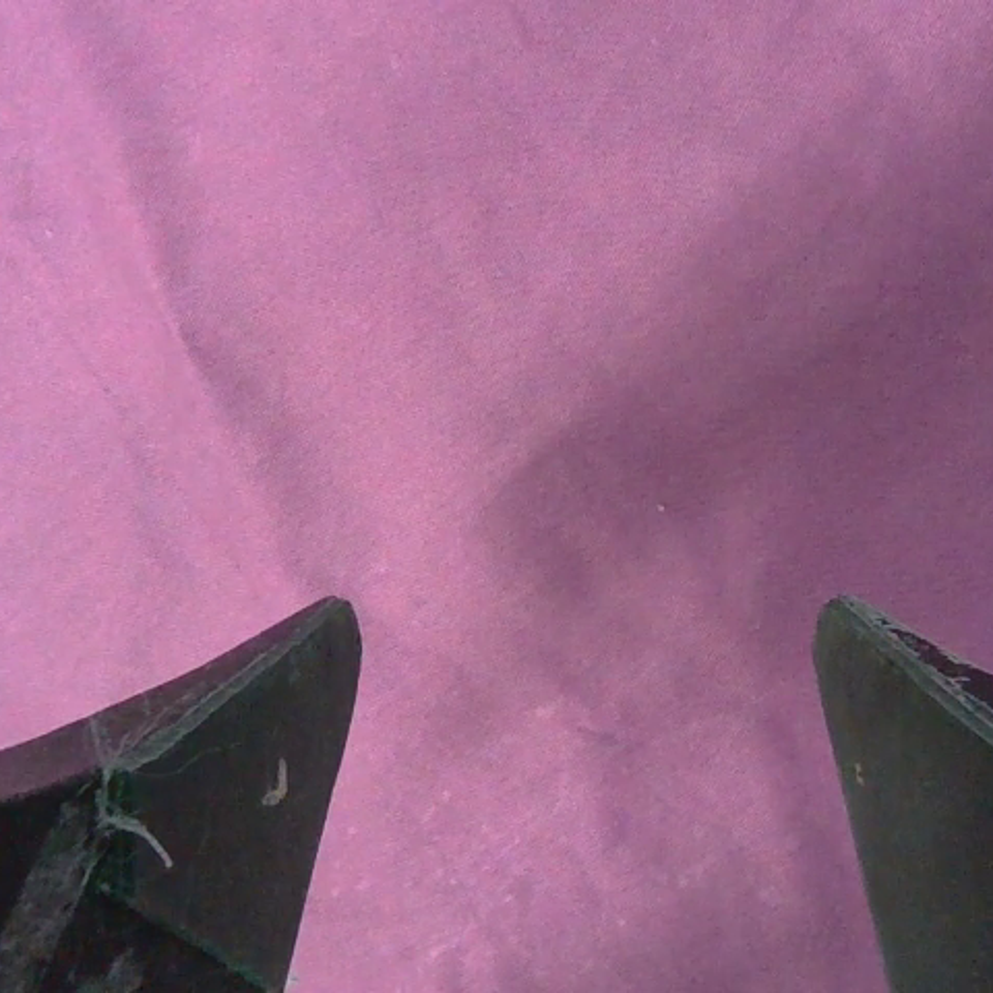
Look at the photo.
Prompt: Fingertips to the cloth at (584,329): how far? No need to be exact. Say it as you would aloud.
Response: seven centimetres

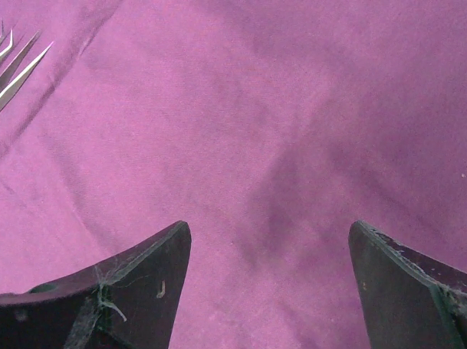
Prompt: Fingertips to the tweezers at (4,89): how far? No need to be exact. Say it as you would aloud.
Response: twenty-seven centimetres

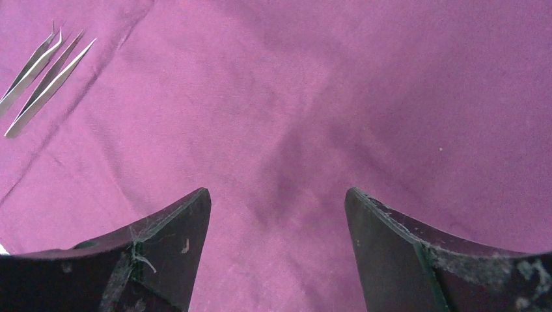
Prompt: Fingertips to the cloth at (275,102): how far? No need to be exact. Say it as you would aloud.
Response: ten centimetres

